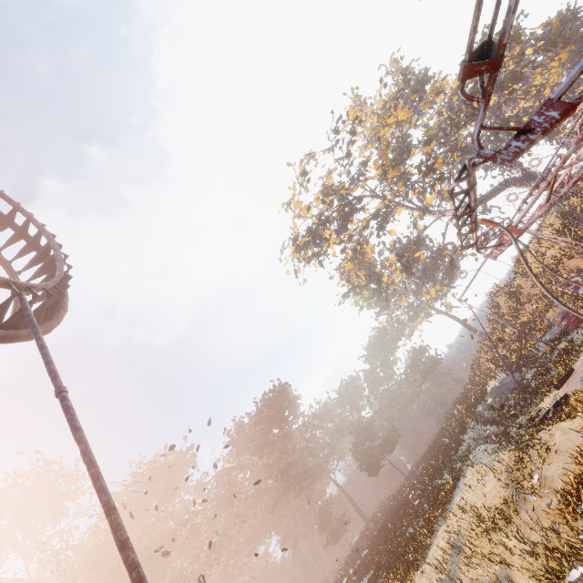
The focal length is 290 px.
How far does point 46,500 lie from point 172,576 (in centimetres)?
2178

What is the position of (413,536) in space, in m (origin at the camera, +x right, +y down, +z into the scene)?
(5.73, 11.57, 13.73)

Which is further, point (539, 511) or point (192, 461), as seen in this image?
point (192, 461)

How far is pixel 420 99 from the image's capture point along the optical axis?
130 ft

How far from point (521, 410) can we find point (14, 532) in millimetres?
66836

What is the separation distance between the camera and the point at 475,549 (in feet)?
28.8

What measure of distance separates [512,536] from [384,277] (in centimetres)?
2506

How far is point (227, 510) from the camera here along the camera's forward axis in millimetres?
52062

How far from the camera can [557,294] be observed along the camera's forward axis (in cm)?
2430

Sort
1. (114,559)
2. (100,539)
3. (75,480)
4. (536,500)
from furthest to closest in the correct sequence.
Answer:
1. (75,480)
2. (100,539)
3. (114,559)
4. (536,500)

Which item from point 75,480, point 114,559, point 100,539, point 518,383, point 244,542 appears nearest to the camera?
point 518,383

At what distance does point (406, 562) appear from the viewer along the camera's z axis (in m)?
12.3

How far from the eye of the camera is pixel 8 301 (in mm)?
7258

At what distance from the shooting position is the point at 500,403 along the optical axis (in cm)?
2212

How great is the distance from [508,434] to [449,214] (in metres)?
24.5

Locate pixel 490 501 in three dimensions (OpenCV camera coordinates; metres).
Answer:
(6.53, 6.89, 9.56)

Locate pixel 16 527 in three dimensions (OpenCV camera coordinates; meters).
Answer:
(-40.10, 34.52, 42.56)

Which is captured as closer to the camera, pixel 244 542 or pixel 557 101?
pixel 557 101

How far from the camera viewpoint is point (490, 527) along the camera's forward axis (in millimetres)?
7930

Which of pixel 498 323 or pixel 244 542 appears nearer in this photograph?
pixel 498 323

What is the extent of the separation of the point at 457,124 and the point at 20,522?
74431 millimetres

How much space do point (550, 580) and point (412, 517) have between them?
52.2 ft

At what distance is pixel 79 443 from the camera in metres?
4.89
